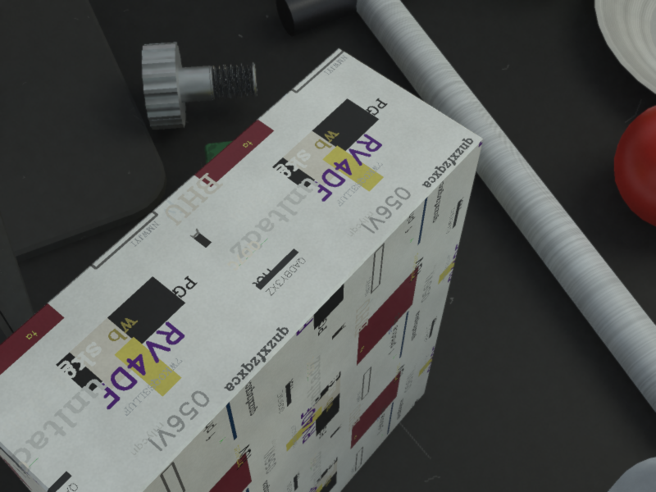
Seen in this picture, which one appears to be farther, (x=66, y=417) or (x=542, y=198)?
(x=542, y=198)

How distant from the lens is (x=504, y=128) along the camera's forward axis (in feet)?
1.799

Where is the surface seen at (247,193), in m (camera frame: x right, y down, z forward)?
(-0.024, -0.016, 0.277)

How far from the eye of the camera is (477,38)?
23.08 inches

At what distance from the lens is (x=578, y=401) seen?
0.459 m

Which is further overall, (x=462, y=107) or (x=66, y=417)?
(x=462, y=107)

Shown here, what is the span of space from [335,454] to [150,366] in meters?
0.152

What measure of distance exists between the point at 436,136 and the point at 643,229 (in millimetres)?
264

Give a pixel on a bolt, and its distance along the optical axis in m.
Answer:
(185, 84), 0.524 m

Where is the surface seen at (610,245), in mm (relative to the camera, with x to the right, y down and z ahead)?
(153, 0, 506)

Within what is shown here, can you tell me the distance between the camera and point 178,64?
1.739 ft

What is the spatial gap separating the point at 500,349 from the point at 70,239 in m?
0.233

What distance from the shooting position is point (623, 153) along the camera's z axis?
0.488 metres

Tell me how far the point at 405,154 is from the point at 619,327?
217 mm

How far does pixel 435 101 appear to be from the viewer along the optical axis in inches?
21.03

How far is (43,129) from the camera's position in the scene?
0.534 metres

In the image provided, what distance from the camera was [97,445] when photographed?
0.236 m

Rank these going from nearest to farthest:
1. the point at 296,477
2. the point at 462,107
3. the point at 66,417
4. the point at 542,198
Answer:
the point at 66,417 < the point at 296,477 < the point at 542,198 < the point at 462,107
